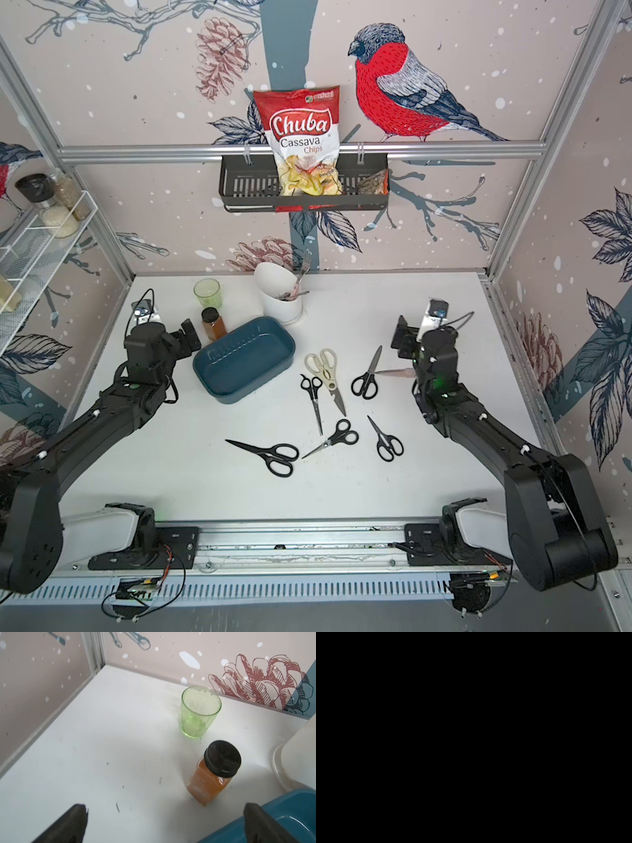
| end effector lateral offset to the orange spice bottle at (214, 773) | right 5.9 cm |
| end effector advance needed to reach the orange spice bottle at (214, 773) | 9.1 cm |
